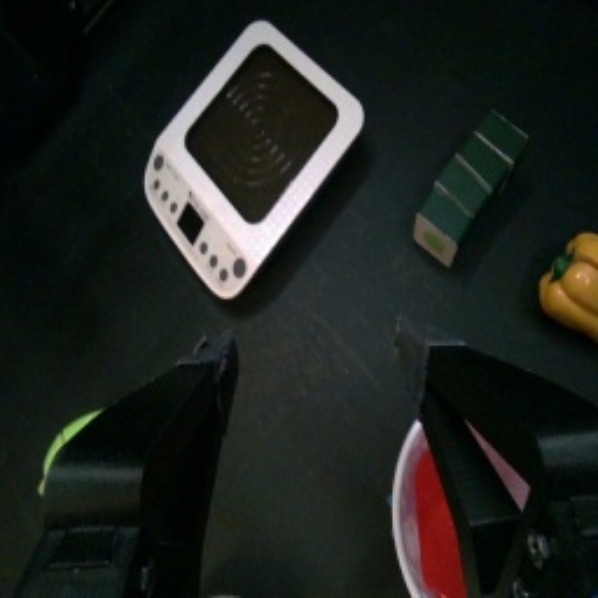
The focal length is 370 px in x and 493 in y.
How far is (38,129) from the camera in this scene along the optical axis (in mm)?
423

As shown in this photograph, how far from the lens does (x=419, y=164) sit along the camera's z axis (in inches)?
13.21

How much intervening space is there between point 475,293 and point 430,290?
0.04 m

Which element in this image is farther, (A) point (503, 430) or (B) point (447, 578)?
(B) point (447, 578)

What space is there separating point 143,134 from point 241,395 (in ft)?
0.81

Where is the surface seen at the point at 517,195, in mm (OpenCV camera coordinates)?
(186, -66, 313)

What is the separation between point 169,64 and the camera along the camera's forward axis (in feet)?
1.37

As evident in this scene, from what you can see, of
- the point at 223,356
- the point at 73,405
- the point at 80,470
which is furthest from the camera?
the point at 73,405

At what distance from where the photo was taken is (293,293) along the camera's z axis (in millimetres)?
330

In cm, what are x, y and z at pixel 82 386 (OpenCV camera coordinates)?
(-20.9, 6.4, 34.8)

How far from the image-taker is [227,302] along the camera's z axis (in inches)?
13.36

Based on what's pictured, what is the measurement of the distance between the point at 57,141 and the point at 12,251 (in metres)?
0.11

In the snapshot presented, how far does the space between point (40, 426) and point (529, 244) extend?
457 millimetres

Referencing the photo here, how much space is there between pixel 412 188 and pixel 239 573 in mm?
283

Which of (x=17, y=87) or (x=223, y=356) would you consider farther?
(x=17, y=87)

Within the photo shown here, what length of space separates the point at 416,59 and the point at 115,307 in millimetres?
350

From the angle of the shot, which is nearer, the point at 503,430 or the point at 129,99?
the point at 503,430

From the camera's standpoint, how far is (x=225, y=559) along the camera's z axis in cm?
28.9

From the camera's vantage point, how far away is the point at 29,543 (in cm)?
32.2

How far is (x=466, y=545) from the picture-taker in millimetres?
104

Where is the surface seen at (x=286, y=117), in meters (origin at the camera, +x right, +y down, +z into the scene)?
(-0.014, -0.123, 0.335)

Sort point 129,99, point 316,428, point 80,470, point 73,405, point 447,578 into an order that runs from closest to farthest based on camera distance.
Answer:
point 80,470 → point 447,578 → point 316,428 → point 73,405 → point 129,99

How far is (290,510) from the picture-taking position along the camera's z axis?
289 millimetres
